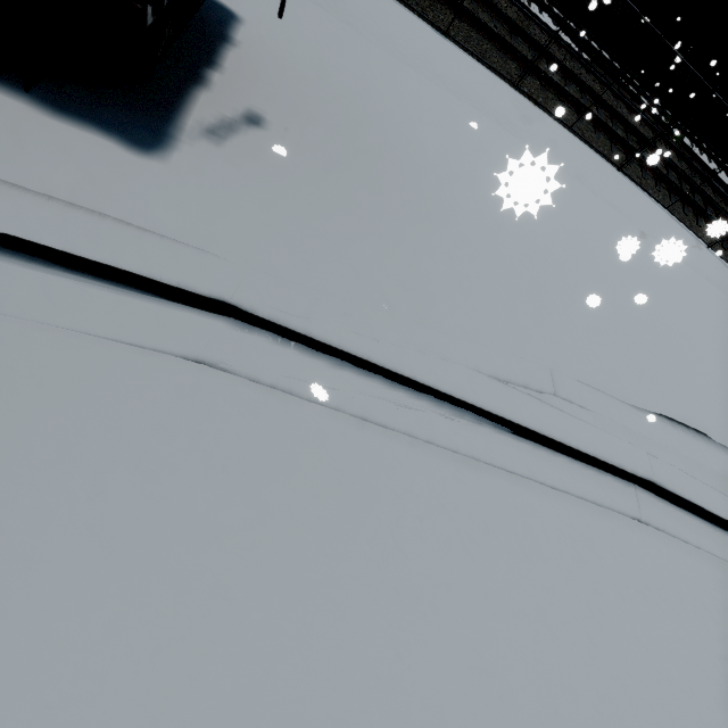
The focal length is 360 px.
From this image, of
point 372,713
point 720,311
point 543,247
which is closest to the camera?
point 372,713

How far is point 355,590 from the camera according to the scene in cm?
241

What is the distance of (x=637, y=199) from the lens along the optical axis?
9.42m

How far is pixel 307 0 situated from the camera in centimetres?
512

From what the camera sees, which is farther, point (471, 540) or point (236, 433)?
point (471, 540)

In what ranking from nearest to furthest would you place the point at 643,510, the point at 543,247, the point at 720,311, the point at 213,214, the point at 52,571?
the point at 52,571
the point at 213,214
the point at 643,510
the point at 543,247
the point at 720,311

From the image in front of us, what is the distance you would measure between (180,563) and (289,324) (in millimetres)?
1639

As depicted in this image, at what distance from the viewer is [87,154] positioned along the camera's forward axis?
2555mm

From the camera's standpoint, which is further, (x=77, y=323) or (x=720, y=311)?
(x=720, y=311)

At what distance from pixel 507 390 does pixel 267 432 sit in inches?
90.0

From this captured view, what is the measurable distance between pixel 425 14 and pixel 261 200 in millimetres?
7640

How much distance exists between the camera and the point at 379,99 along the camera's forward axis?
15.9 ft

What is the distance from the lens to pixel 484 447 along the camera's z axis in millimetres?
3369

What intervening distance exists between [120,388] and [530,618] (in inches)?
137

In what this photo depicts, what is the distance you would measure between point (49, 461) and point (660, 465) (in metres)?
5.67

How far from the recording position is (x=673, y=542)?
4207 mm

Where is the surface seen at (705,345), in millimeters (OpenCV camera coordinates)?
(6313, -347, 6723)

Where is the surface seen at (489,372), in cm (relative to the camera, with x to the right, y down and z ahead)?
(121, 8, 350)

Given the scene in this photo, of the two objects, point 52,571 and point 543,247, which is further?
point 543,247

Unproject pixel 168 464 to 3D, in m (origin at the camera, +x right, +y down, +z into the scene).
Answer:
(-1.19, 0.62, 2.22)

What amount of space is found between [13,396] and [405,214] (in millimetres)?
3619

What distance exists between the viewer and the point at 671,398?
202 inches

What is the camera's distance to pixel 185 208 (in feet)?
9.00
